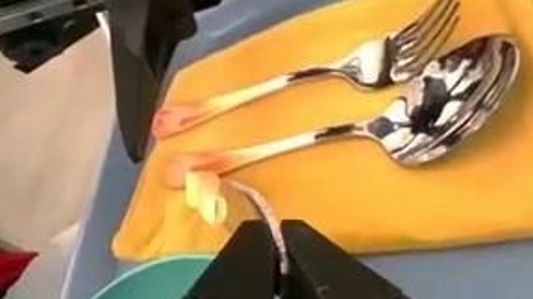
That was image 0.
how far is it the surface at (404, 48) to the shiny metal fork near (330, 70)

3.9 cm.

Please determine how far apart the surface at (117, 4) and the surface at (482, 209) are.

14.7 cm.

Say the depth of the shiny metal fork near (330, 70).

26.5 cm.

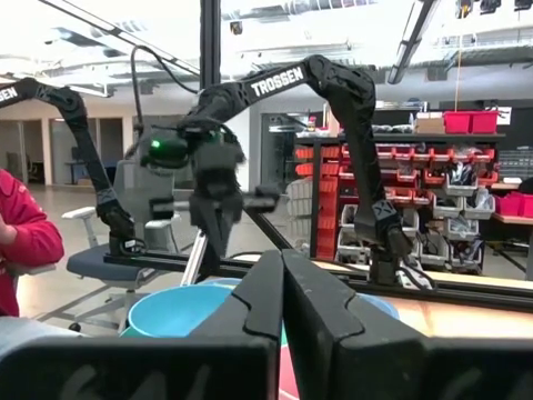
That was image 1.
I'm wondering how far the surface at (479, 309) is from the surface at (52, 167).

484.1 cm.

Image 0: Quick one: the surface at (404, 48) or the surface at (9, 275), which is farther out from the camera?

The surface at (9, 275).

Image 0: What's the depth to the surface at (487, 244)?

19.5 cm.

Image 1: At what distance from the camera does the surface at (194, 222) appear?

48.3 cm.

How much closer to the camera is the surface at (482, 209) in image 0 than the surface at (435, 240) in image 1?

202.7 cm.

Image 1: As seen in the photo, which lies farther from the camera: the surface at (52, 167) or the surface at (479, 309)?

The surface at (52, 167).

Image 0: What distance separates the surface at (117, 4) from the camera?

22.3 cm.

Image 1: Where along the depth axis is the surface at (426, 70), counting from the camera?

450.8 cm.

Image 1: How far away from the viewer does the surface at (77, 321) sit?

219.1 cm.

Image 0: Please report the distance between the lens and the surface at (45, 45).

26.2 cm.

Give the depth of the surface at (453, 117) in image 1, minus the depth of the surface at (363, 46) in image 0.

182.1 cm.

